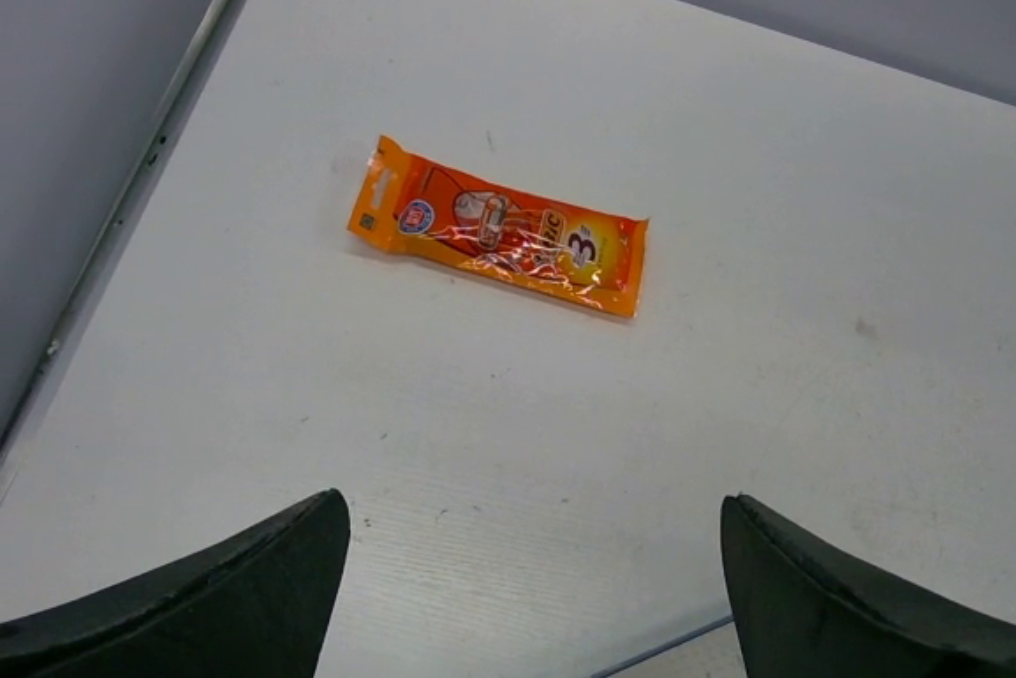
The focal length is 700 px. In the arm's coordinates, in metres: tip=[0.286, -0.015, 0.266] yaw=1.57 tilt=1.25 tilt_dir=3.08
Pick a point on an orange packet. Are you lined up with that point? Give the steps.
Orange packet: pixel (419, 206)
Where the gripper would land if it went straight down: (473, 615)
Offset right in the image ~ -0.048 m
Offset up in the image ~ 0.241 m
Image right, in the arm's axes = (cos(yaw), sin(yaw)) = (cos(1.57), sin(1.57)) = (0.001, 1.000)
Image up, in the arm's axes = (-sin(yaw), cos(yaw)) = (-1.000, 0.001)
Move = offset right * image right + offset up * image up = -0.048 * (0.001, 1.000) + 0.241 * (-1.000, 0.001) = (-0.241, -0.048) m
New position = tip + move = (0.286, -0.015) + (-0.241, -0.048) = (0.045, -0.063) m
Length of the move = sqrt((-0.241)**2 + (-0.048)**2) = 0.246 m
Lined up (within 0.02 m)? 0.246 >= 0.02, so no
